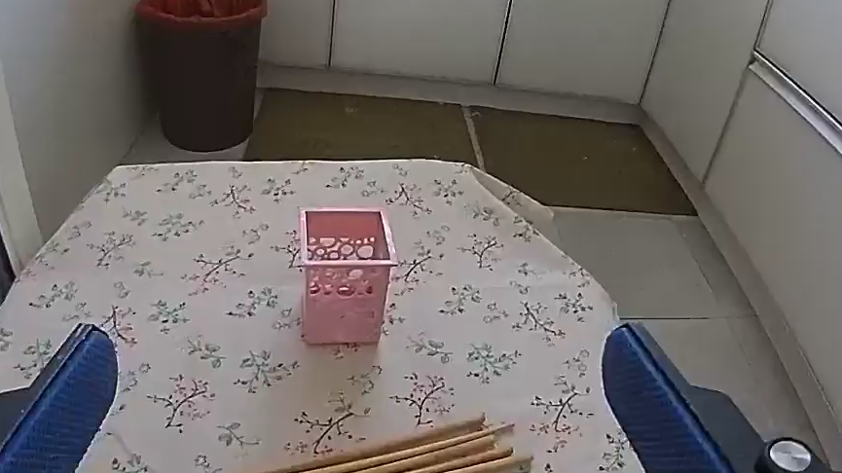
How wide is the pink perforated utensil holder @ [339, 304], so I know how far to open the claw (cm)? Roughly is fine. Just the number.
7
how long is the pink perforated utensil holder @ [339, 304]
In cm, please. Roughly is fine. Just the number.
12
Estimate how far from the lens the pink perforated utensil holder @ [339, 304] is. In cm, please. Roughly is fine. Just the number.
50
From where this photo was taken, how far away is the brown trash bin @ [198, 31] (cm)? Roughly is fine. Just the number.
109
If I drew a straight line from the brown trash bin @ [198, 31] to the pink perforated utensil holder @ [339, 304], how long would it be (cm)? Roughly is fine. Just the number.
75
